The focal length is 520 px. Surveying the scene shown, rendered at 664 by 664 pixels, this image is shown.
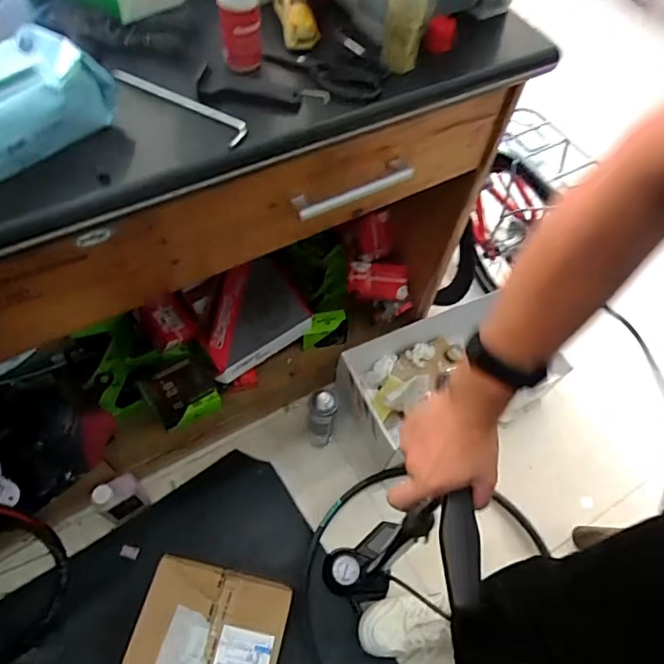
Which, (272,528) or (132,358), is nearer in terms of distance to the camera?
(132,358)

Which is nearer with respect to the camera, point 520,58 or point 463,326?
point 520,58

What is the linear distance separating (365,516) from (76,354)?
0.755 metres

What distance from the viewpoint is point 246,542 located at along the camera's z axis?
1225 mm

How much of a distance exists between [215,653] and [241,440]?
459mm

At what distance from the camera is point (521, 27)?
0.748 meters

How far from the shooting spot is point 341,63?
0.642m

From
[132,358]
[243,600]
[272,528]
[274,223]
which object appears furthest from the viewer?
[272,528]

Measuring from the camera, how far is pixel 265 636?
0.976 metres

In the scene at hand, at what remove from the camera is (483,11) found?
0.739 metres

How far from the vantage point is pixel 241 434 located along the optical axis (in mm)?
1281

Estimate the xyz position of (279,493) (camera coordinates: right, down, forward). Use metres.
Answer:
(-0.129, 0.399, 1.273)

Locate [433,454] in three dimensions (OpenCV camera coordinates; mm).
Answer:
(93, 112, 471)

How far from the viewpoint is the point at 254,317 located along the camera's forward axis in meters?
1.209

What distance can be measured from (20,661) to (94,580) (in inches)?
7.11

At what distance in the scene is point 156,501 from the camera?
1.210m

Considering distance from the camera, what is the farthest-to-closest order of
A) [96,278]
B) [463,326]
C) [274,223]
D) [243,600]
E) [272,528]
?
[463,326], [272,528], [243,600], [274,223], [96,278]

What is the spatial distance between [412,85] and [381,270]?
62.0 cm

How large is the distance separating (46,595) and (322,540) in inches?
23.15

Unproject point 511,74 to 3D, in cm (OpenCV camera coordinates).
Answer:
(24.2, -34.6, 69.4)

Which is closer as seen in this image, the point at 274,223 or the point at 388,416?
the point at 274,223

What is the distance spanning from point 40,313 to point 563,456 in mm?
1205

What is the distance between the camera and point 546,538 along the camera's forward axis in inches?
49.00
